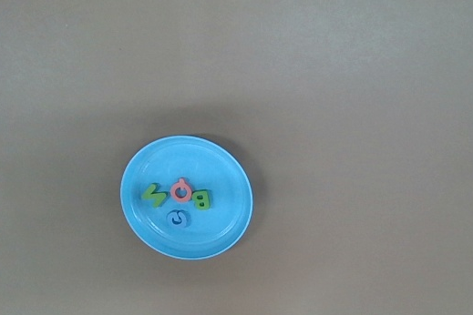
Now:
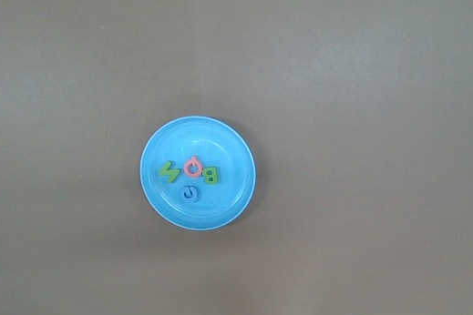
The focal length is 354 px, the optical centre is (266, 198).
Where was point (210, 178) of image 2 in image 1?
[201, 203]
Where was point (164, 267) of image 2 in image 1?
[153, 293]
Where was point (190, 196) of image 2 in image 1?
[178, 222]
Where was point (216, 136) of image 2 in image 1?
[207, 156]
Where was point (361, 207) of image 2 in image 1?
[369, 232]
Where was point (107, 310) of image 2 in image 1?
out of view
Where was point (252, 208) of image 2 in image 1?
[249, 234]
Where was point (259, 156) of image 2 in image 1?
[256, 177]
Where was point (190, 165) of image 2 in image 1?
[178, 188]
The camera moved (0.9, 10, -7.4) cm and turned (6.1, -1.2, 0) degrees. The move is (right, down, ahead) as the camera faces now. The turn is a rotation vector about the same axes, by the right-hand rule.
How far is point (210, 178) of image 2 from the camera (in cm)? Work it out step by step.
Match in image 1: (201, 203)
Lens distortion: small
Corrected for the turn = (201, 203) rotated by (-6.1, 1.2, 0) degrees = (208, 241)
Shift in y = 241 - 178 = 63 px
Pixels from centre = 241 - 198 = 43 px
Depth = (focal length * move down - pixels from centre * move ahead) / shift = (354 * 10 - 43 * (-7.4)) / 63 = (3540 - (-318.2)) / 63 = 3858.2 / 63 = 61.2 cm
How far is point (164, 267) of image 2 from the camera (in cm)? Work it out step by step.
Match in image 1: (153, 293)
Lens distortion: small
Corrected for the turn = (153, 293) rotated by (-6.1, 1.2, 0) degrees = (157, 334)
Shift in y = 334 - 267 = 67 px
Pixels from centre = 334 - 198 = 136 px
Depth = (focal length * move down - pixels from centre * move ahead) / shift = (354 * 10 - 136 * (-7.4)) / 67 = (3540 - (-1006.4)) / 67 = 4546.4 / 67 = 67.9 cm
